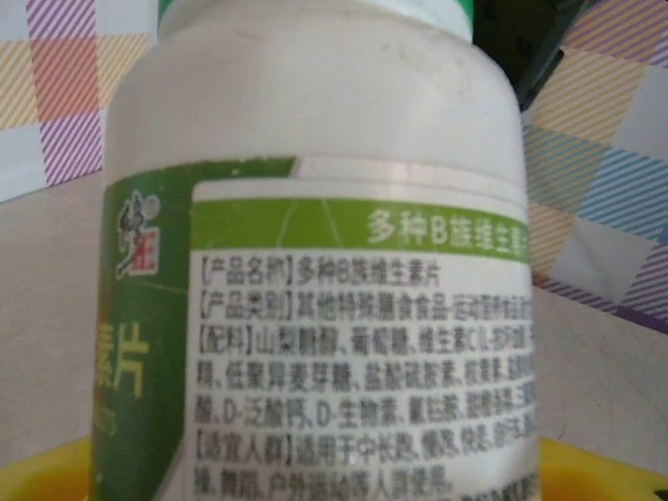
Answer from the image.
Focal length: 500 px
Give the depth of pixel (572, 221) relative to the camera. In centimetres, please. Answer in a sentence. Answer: From where the picture was taken, pixel (572, 221) is about 61.6cm away.
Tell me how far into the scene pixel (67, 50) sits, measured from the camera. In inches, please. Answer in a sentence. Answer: Along the camera's viewing axis, pixel (67, 50) is 21.4in out.
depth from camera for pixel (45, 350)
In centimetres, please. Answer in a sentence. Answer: Pixel (45, 350) appears at a camera distance of 36.2cm.
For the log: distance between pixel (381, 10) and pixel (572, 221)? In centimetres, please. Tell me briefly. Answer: Straight-line distance, pixel (381, 10) to pixel (572, 221): 62.6cm.
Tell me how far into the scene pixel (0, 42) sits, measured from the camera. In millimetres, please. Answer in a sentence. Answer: Pixel (0, 42) is at a depth of 472mm.
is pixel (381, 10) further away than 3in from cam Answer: No.
